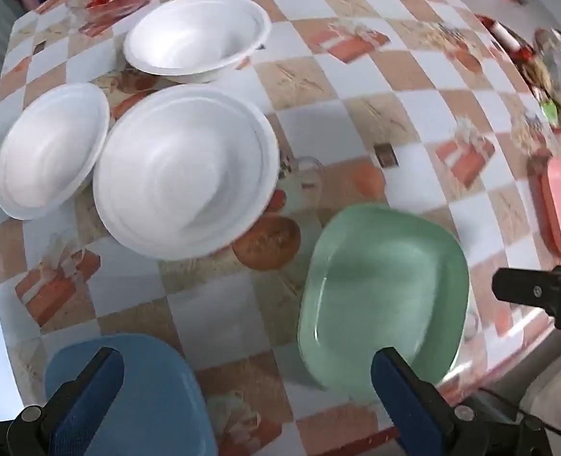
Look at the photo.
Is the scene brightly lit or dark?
Brightly lit.

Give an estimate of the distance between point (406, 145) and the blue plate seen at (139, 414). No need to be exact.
33 centimeters

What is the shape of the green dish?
The green dish is oval.

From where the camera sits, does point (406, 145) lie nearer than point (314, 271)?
no

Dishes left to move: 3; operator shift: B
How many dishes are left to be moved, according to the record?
According to the record, 3 dishes are left to be moved.

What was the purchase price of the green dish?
The purchase price of the green dish cannot be determined from the photo.

